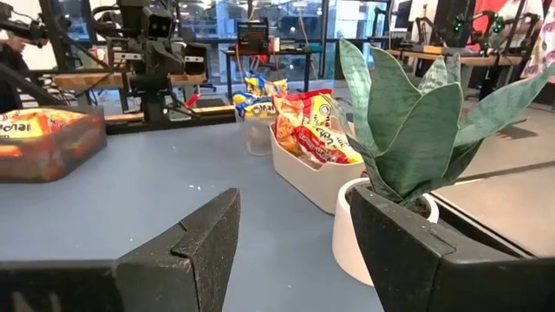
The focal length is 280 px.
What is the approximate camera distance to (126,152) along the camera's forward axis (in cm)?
54.4

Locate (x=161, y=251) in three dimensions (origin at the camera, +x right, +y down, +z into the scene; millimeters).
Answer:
(-25, 21, 62)

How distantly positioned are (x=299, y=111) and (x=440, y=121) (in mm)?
283

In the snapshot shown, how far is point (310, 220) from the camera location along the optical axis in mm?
356

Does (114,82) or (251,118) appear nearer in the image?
(251,118)

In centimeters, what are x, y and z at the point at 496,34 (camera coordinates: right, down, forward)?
(212.8, -116.3, 272.2)

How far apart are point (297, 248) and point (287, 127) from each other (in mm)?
197

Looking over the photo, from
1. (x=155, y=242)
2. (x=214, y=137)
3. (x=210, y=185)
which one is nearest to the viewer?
(x=155, y=242)

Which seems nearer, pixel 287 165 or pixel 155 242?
pixel 155 242

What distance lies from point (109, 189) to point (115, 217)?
8.1 centimetres

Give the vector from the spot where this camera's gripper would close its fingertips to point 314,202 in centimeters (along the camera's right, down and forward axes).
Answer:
(4.1, 4.6, 27.8)

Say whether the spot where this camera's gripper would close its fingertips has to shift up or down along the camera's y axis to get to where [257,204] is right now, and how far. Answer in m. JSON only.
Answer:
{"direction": "down", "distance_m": 0.050}

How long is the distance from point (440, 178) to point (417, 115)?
0.192 ft

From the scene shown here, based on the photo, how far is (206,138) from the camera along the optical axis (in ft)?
2.035

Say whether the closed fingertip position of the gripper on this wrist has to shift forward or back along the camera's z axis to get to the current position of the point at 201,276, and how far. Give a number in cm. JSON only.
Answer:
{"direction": "back", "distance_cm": 4.4}

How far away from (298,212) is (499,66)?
328.7 centimetres

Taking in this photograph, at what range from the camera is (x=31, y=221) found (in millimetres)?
347

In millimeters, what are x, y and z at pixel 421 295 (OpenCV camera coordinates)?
(34, 33, 65)

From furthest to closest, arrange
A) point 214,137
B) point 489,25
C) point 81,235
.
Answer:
point 489,25, point 214,137, point 81,235

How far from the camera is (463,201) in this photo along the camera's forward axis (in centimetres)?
42.5

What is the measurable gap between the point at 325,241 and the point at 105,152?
1.495 ft

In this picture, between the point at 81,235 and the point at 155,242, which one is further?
the point at 81,235

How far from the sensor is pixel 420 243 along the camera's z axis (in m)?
0.066

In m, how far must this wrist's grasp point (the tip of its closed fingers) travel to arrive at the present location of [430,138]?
0.124

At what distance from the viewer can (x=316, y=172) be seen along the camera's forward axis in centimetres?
36.8

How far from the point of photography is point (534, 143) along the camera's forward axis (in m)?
2.447

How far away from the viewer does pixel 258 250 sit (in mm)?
308
